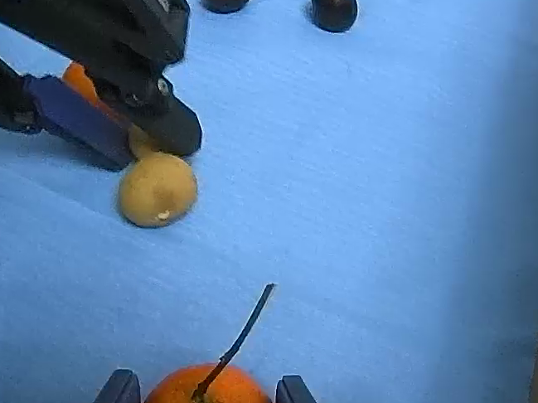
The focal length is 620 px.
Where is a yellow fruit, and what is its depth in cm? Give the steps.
Pixel: (156, 190)
Edges: (118, 186), (196, 195)
Apparent size = √((196 - 118)² + (195 - 186)²) = 79 px
Real size ≈ 3.0 cm
Depth = focal length · real size / apparent size = 620 · 3.0 / 79 = 23.5 cm
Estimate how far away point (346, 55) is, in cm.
30.5
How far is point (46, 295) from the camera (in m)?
0.219
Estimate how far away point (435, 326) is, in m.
0.211
